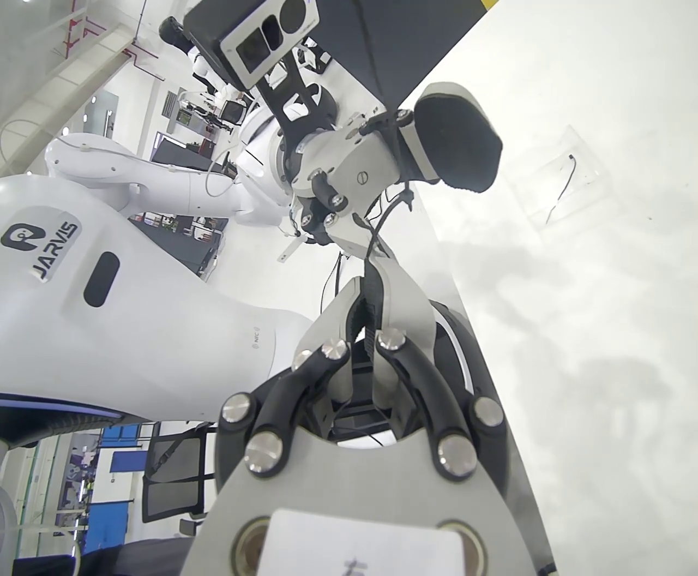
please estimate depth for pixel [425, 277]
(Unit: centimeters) About 131.4cm.
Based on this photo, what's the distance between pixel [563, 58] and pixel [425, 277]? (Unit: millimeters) About 1000mm.
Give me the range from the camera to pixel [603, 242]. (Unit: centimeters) About 28.7cm.
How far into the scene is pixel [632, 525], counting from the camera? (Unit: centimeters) About 20.5cm.
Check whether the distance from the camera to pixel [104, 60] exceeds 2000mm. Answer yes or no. Yes.
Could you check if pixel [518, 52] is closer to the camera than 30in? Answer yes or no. Yes.
